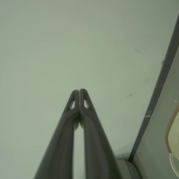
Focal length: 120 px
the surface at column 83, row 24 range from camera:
18.0 inches
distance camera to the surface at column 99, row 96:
27.1 inches
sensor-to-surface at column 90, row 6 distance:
16.8 inches
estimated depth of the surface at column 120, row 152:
44.2 inches
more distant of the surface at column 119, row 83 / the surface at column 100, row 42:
the surface at column 119, row 83
